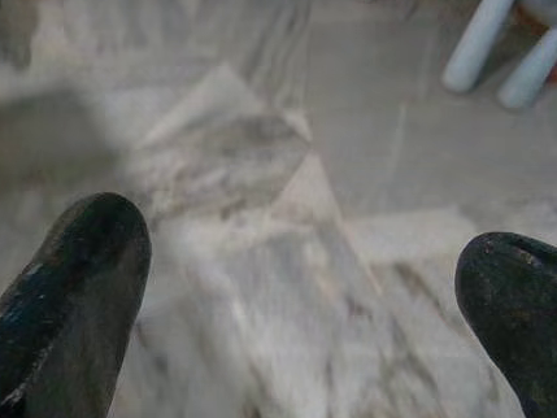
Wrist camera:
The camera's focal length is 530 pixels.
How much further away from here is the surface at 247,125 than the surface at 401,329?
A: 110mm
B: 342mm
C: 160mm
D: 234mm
D: 234mm
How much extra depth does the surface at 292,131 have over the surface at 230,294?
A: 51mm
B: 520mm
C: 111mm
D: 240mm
D: 240mm
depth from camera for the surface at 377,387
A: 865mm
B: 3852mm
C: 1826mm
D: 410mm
A: 865mm
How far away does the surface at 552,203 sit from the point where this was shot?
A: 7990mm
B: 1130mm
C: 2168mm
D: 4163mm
B: 1130mm
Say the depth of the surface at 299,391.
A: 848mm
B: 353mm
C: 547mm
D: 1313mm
A: 848mm
